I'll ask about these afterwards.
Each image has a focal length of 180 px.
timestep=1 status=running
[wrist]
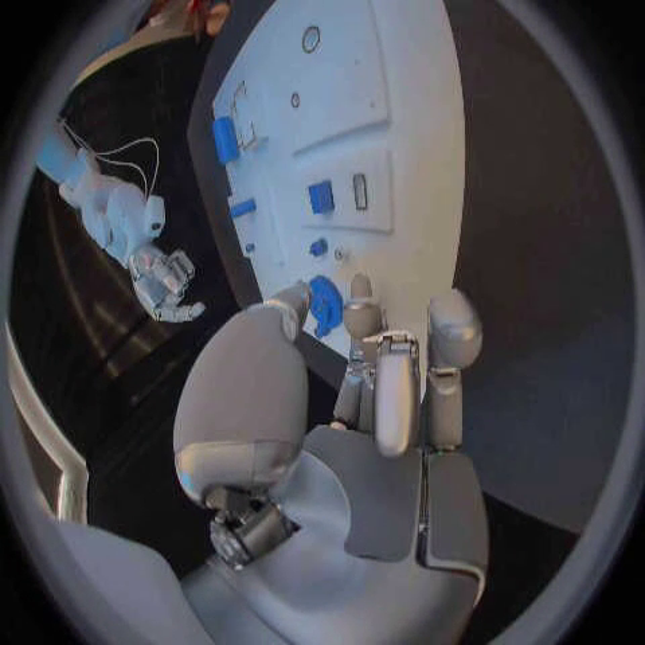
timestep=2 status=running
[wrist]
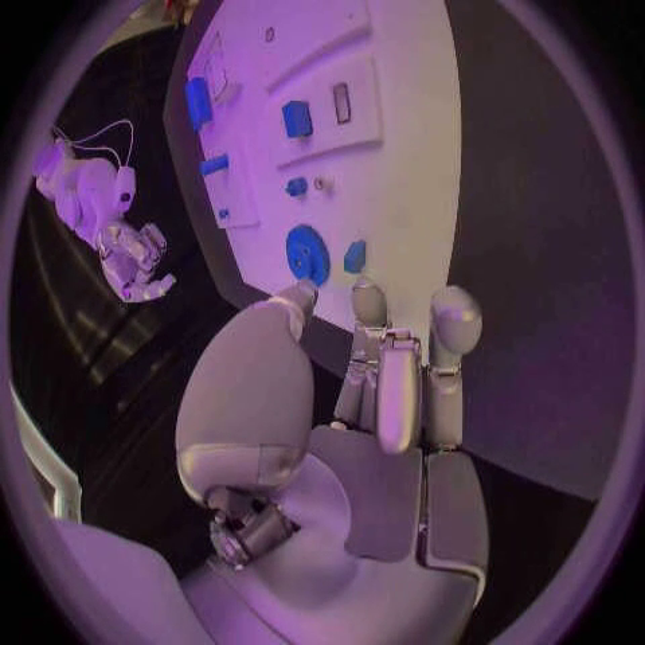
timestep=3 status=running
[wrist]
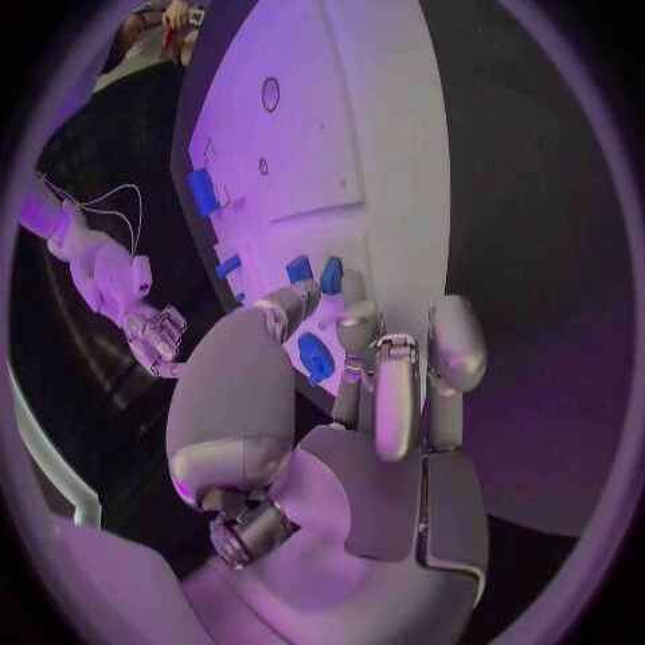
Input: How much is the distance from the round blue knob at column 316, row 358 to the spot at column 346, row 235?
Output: 5.6 inches
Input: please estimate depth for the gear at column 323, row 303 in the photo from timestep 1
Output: 9.1 inches
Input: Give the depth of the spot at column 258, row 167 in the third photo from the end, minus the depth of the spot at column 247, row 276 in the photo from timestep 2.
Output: -5.8 inches
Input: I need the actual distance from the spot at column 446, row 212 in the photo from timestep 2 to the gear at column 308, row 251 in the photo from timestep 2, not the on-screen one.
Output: 5.3 inches
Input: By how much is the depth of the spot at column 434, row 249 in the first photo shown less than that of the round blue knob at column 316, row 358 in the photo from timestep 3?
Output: 4.5 inches
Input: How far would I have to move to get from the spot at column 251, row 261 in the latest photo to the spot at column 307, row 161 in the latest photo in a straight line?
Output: 6.4 inches
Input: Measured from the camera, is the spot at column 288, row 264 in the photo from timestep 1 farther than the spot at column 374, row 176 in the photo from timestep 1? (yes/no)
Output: yes
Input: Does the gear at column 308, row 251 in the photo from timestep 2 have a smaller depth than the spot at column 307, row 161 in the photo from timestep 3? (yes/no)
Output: no
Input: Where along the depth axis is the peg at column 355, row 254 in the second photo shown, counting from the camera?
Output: 5.9 inches
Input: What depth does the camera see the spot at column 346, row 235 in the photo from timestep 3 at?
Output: 5.0 inches
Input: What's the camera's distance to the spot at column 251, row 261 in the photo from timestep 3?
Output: 9.6 inches
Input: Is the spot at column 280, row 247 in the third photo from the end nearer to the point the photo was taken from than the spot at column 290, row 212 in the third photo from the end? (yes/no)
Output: no
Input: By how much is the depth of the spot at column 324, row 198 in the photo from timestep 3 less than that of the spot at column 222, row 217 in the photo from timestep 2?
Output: 5.8 inches
